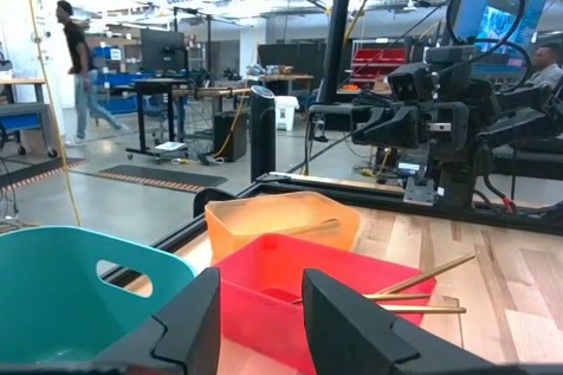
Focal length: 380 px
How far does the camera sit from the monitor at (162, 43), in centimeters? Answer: 461.8 cm
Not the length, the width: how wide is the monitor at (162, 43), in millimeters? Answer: 514 mm
